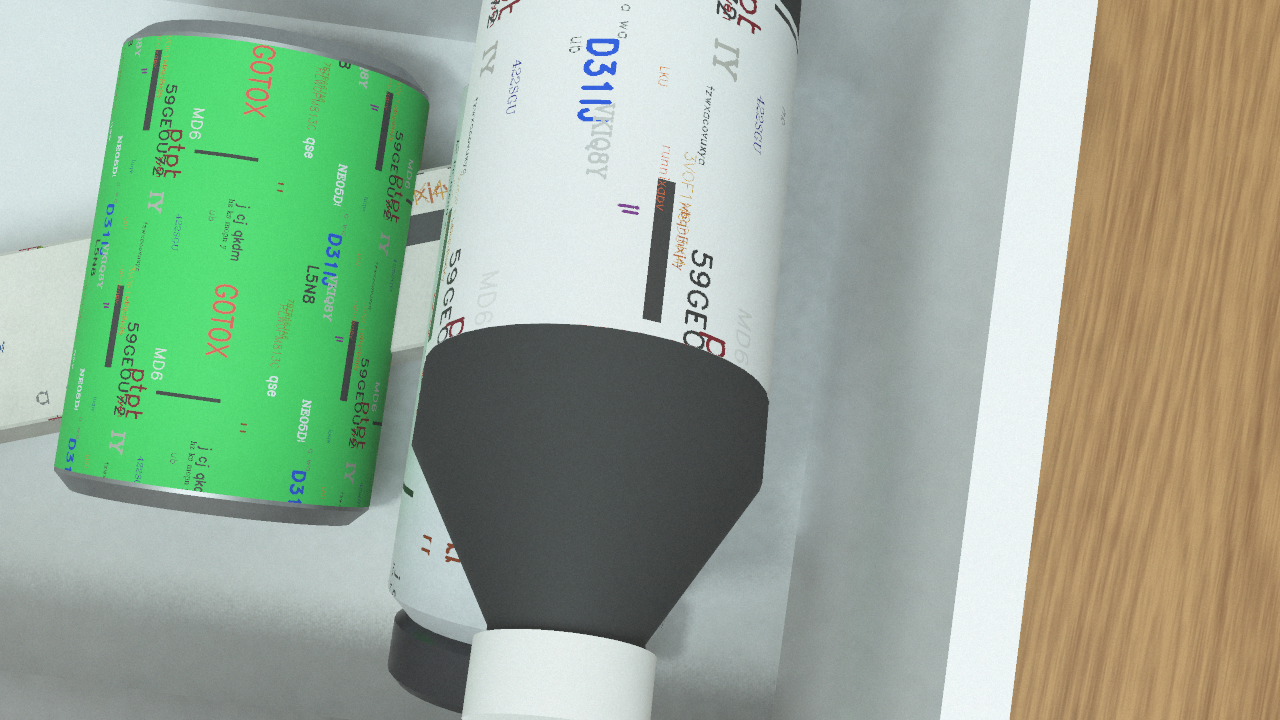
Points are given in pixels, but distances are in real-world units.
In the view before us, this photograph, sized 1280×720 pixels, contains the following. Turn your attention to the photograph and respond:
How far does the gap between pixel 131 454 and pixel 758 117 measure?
0.544 ft

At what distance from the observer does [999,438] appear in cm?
20.9

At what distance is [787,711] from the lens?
1.265 feet

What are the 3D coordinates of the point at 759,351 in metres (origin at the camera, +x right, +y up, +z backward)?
(0.020, 0.001, -0.265)

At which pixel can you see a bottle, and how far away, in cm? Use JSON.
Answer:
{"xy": [604, 330], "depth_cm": 24.9}

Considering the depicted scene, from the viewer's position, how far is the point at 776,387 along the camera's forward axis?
0.43 m

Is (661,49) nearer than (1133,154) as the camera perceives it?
Yes

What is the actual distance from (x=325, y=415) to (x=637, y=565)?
0.14 metres

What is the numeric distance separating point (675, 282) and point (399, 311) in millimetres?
151

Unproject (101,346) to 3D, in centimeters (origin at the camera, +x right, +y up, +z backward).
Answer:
(-12.1, 0.3, -36.1)

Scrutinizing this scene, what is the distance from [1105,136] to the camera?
1.423ft

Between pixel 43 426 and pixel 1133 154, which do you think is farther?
pixel 1133 154

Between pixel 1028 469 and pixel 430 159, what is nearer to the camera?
pixel 1028 469

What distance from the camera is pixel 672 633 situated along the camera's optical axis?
42.2cm

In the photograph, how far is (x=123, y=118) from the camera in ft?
1.21

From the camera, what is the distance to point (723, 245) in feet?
0.86

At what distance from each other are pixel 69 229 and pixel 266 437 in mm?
114

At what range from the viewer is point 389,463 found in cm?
42.5
